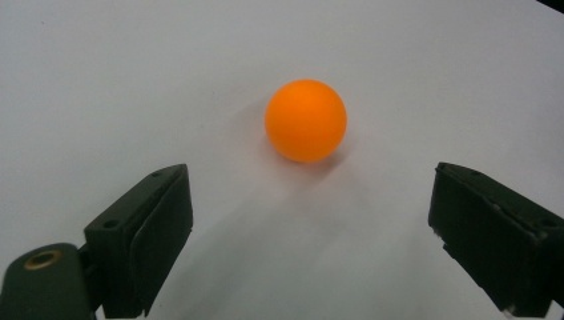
For the spot at pixel (180, 139) versus the spot at pixel (232, 34), the deeper object is the spot at pixel (232, 34).
From where the picture was taken, the spot at pixel (546, 254) is about 54 millimeters away.
The camera sees the spot at pixel (294, 211) at a depth of 137 millimeters.
Between the spot at pixel (216, 111) and the spot at pixel (334, 216), the object deeper in the scene is the spot at pixel (216, 111).
